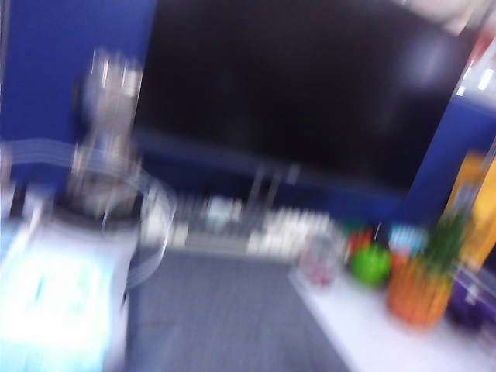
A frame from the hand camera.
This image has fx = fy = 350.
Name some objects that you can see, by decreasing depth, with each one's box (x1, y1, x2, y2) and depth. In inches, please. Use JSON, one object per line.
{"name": "green apple", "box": [350, 243, 391, 287], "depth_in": 27.9}
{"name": "large black monitor", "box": [136, 0, 474, 190], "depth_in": 26.3}
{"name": "purple object", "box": [446, 268, 496, 332], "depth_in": 25.5}
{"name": "orange pineapple", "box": [387, 214, 465, 326], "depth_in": 23.9}

